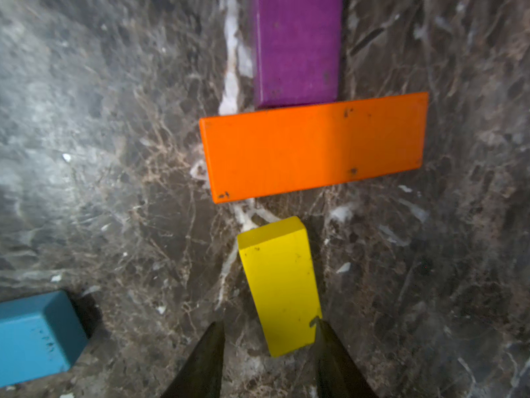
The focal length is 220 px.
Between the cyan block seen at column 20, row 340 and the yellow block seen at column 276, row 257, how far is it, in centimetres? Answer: Roughly 10cm.
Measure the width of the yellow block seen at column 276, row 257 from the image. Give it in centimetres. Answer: Approximately 3cm.
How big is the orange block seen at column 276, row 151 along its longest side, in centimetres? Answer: Best guess, 9cm.
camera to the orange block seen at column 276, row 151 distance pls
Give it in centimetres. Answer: Somewhere near 8cm.
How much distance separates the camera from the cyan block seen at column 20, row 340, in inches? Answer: 3in, roughly.
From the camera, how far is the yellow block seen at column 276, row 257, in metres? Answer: Looks like 0.09m.
